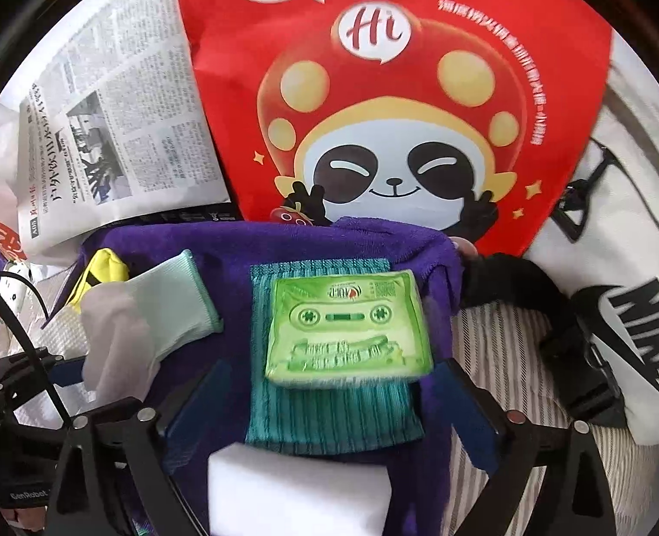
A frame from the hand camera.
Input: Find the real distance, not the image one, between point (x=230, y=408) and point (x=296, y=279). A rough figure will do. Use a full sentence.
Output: Point (x=230, y=408) and point (x=296, y=279) sit about 9 centimetres from each other.
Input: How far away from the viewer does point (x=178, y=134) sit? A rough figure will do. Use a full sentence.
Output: The picture puts point (x=178, y=134) at a depth of 14 centimetres.
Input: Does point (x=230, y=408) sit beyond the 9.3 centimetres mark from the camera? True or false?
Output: True
